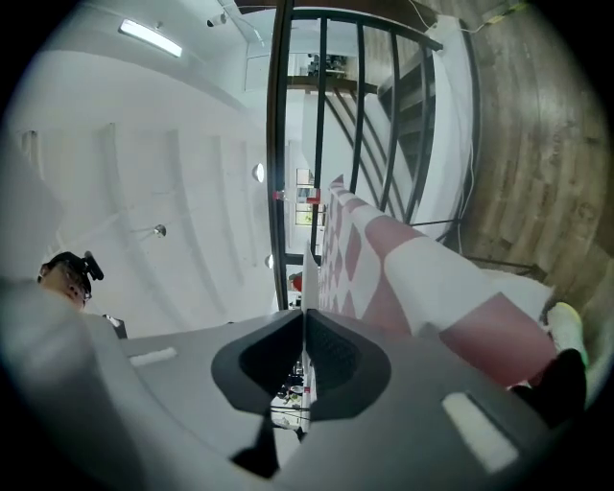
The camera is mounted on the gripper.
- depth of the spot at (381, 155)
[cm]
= 182.6
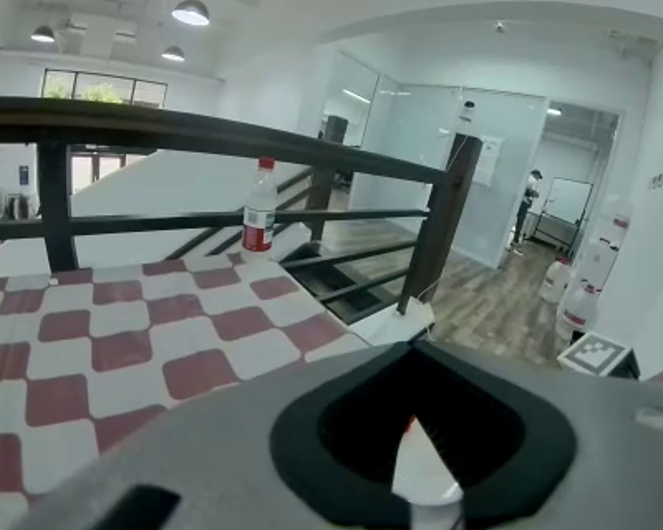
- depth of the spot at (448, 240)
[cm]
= 158.9
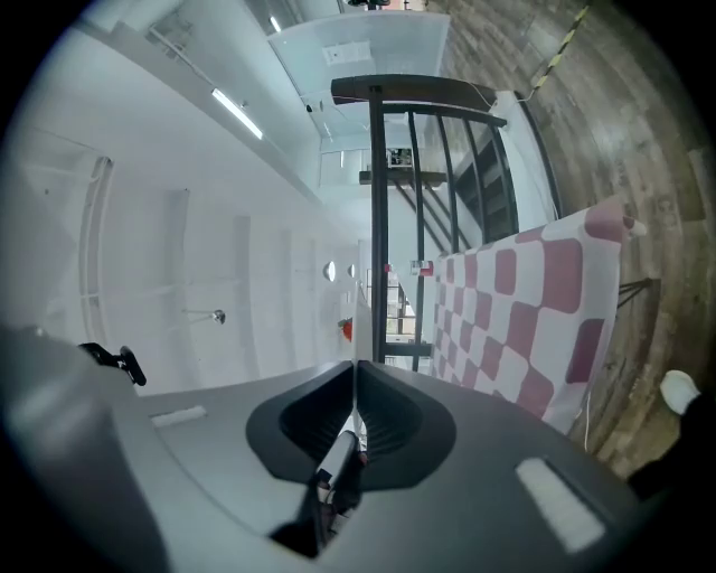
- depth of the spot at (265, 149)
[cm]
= 149.9
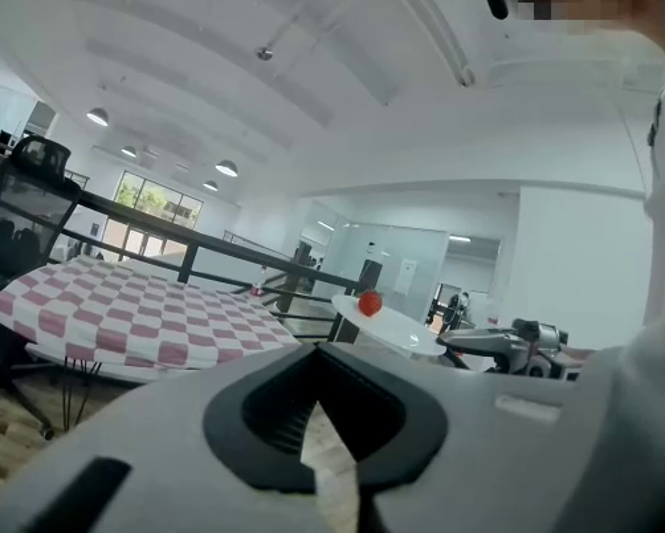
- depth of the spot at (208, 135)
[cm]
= 411.2
